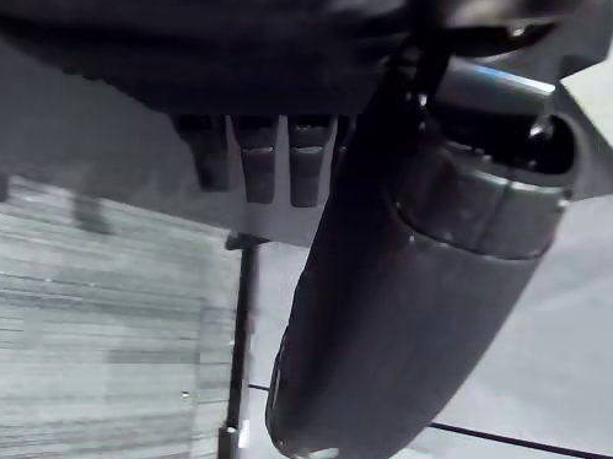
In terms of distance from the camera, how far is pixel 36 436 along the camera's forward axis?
0.540m

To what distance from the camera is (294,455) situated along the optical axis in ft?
0.245

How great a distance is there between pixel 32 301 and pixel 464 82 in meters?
0.682

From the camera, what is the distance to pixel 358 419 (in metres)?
0.063

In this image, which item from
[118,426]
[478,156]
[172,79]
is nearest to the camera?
[478,156]

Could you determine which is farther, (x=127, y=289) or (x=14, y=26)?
(x=127, y=289)

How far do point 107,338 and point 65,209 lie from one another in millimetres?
220

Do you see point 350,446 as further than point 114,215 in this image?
No

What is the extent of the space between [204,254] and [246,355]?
0.222 metres

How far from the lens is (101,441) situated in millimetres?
589

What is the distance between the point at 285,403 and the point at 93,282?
0.654m

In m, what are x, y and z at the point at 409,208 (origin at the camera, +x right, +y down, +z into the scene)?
(0.013, -0.003, 0.046)

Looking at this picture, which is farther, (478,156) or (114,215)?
(114,215)

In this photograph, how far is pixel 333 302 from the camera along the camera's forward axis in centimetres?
5.6

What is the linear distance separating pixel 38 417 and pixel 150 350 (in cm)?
17.0

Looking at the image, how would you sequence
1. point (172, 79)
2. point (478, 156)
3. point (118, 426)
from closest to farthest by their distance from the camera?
1. point (478, 156)
2. point (172, 79)
3. point (118, 426)

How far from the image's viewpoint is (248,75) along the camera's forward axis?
0.202 ft

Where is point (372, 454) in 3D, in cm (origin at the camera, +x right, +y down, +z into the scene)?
(1.2, 4.1, 6.8)

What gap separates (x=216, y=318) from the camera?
0.743m

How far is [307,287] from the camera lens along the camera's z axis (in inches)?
2.45

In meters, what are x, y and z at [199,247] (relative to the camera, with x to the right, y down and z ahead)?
(-0.214, 0.036, 0.754)

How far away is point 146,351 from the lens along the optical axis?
0.653 meters

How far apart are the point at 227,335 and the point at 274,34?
0.753m
